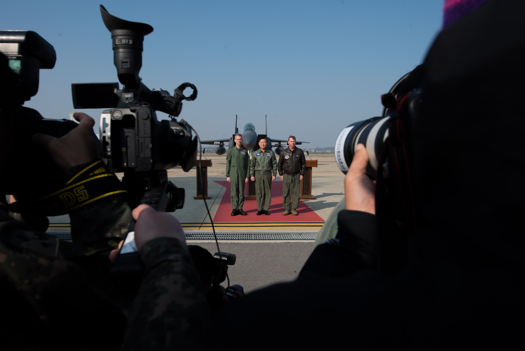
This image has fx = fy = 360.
- Checking: how far is the telephoto lens located at 363,136 from my camera right now in cm? No need to be exact.
- roughly 60 cm
- Checking: how far is pixel 503,190 from my camera right now in cm? No need to be exact.
- roughly 39 cm
- Checking: how far is pixel 27,130 from my camera right now in cm? No need to be exact.
- roughly 65 cm
- Checking: how far is pixel 519,161 from my camera right now in cm? No need to be exact.
- roughly 38 cm
- Checking: how far is pixel 5,296 from my camera right now in cm? No need to be exact.
- roughly 51 cm
- Distance from pixel 519,161 to the telephoto lens located at 363,136 in cm? No need to be exact.
- roughly 24 cm
